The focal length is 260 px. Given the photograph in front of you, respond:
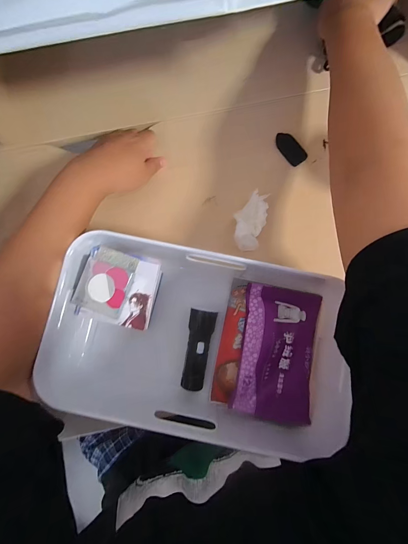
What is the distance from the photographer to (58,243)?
24.9 cm

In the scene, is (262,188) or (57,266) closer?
(57,266)

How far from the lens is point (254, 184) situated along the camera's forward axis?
35.8cm

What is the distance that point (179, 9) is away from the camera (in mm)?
202

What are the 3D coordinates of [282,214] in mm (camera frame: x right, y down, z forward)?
(107, -79, 352)

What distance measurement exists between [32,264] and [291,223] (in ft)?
0.987

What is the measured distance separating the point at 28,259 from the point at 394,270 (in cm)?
32.2

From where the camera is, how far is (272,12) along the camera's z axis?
14.91 inches

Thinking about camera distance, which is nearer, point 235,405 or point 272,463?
point 272,463

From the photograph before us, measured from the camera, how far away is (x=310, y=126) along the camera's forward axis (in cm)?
36.6

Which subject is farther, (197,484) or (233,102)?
(233,102)

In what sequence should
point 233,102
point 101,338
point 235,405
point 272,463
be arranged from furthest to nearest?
point 233,102
point 101,338
point 235,405
point 272,463

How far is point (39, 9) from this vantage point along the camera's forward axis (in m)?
0.184

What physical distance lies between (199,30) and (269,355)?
0.476 meters

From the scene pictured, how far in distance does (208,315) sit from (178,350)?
69 millimetres

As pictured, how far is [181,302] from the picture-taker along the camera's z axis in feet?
1.116

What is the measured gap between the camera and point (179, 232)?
0.339 metres

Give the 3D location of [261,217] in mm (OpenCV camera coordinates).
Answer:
(74, -70, 330)

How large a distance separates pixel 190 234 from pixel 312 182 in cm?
17.8

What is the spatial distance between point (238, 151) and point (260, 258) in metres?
0.157

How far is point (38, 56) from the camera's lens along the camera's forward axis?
13.08 inches

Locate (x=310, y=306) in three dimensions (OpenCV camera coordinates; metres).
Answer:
(0.129, 0.041, 0.311)

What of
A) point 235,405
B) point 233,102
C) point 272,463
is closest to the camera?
point 272,463
